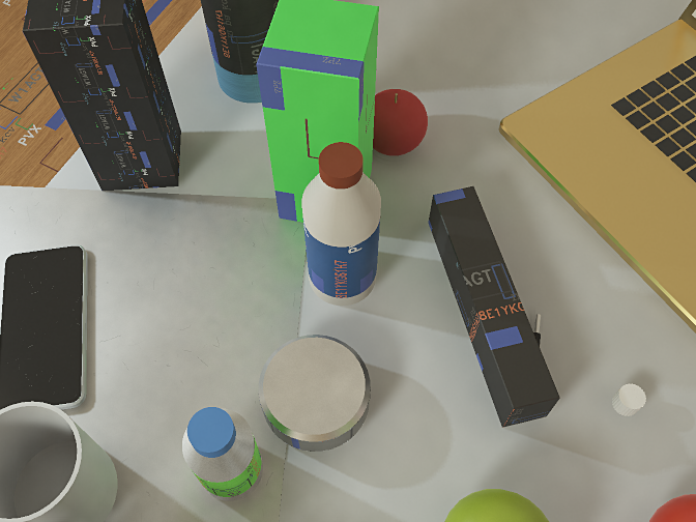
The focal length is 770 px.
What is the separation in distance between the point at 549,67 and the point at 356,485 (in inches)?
17.97

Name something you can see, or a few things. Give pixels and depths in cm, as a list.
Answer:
- can (315,393): 57.3 cm
- box (109,88): 58.5 cm
- phone (42,328): 62.7 cm
- cap (629,400): 59.0 cm

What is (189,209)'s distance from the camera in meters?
0.69

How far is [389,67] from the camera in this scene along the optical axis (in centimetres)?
77.7

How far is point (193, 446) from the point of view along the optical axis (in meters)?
0.49

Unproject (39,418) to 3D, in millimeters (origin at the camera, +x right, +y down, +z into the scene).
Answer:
(-219, 112, 535)

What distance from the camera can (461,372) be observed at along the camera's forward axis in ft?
2.03

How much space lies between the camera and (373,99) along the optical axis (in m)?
0.62

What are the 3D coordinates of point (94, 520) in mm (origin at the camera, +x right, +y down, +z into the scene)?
(-182, 187, 545)

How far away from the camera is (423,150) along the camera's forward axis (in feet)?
2.38

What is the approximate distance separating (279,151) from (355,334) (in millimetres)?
162

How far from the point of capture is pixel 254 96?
29.41 inches

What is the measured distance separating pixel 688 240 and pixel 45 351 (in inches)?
21.50

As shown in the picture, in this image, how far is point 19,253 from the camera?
66.2 centimetres

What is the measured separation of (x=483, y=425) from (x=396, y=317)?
0.11 metres
